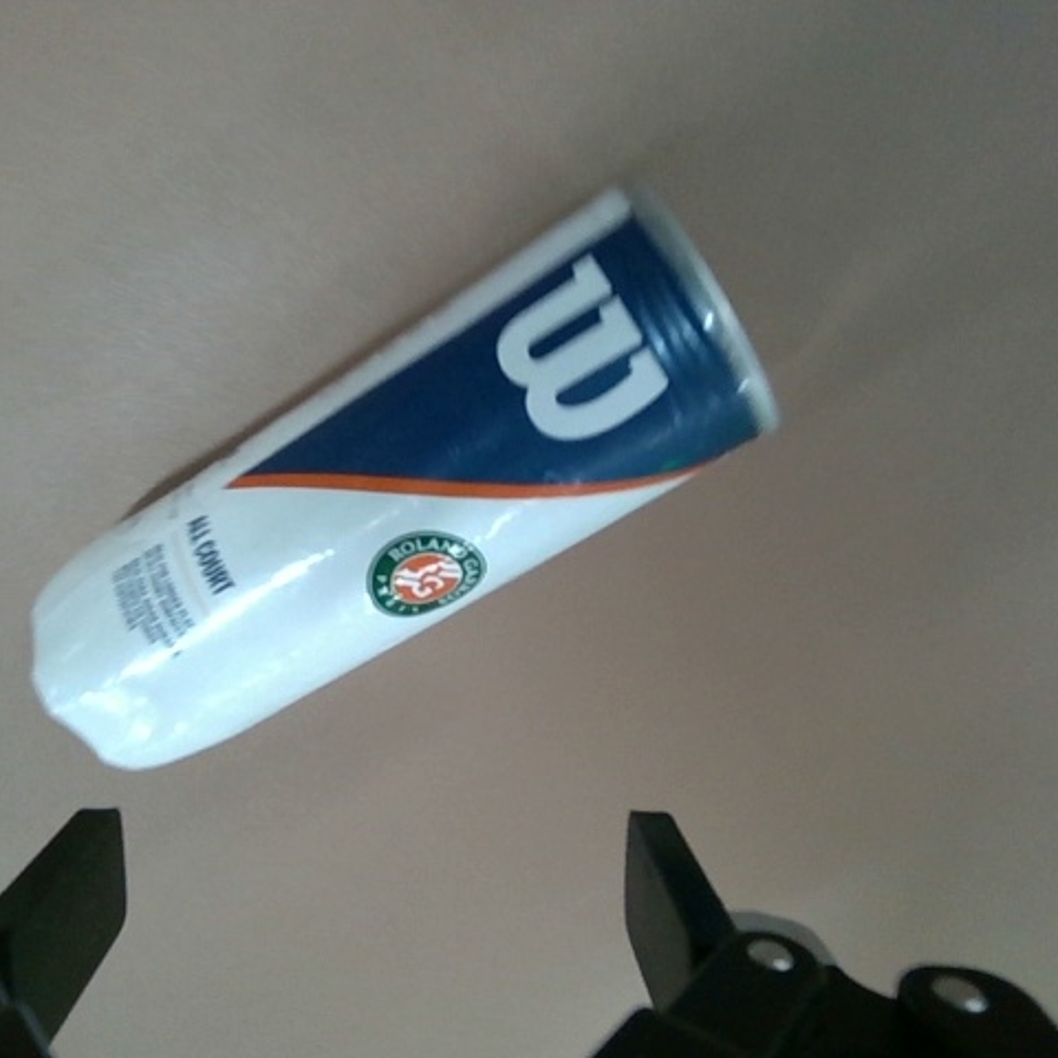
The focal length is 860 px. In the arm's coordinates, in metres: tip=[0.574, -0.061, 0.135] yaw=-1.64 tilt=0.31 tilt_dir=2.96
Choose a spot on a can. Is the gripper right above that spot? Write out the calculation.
Can: at (545, 406)
Going straight down, the gripper lands at: (399, 651)
Error right in the picture ≈ 0.036 m
Error up in the picture ≈ 0.073 m
Picture right, in the arm's axes = (cos(yaw), sin(yaw)) = (cos(-1.64), sin(-1.64)) = (-0.069, -0.998)
Picture up, in the arm's axes = (-sin(yaw), cos(yaw)) = (0.998, -0.069)
Move = error right × picture right + error up × picture up = 0.036 × (-0.069, -0.998) + 0.073 × (0.998, -0.069) = (0.070, -0.041) m
New position = tip + move = (0.574, -0.061) + (0.070, -0.041) = (0.644, -0.102) m
Length of the move = √(0.070² + (-0.041)²) = 0.081 m
Lined up (within 0.02 m)? 0.081 ≥ 0.02, so no
